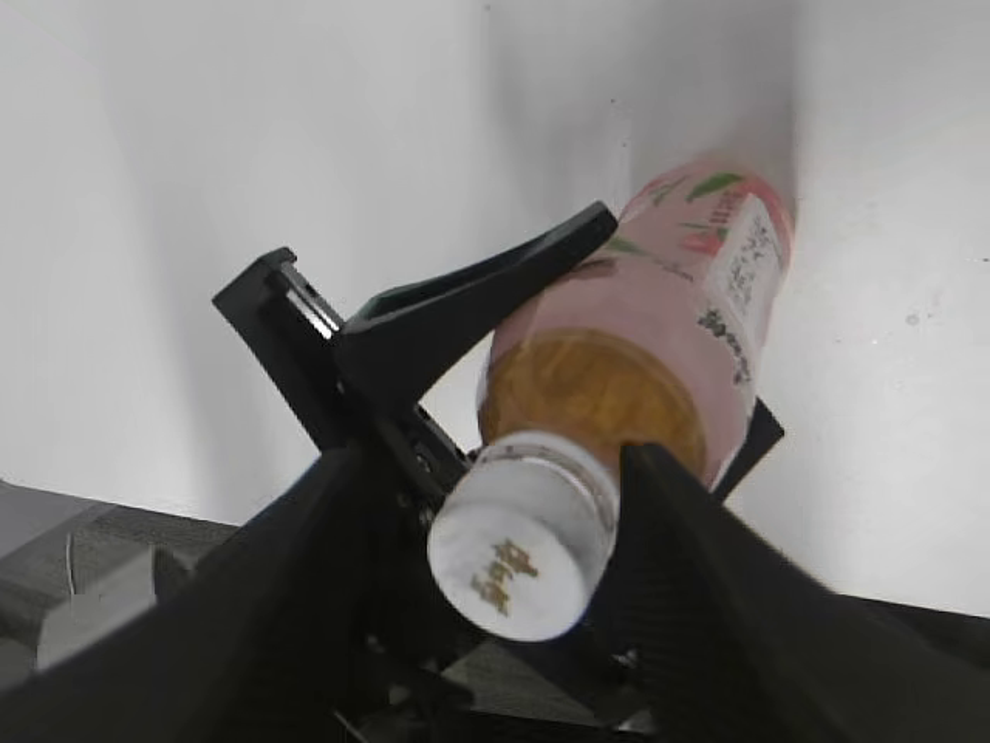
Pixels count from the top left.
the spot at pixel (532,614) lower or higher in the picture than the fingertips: Lower.
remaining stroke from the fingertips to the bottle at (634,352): 4.6 centimetres.
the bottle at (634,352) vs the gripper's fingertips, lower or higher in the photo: Higher.
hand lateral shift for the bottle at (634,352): Right: 3.2 centimetres.
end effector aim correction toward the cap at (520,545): Right: 0.5 centimetres / down: 1.3 centimetres.
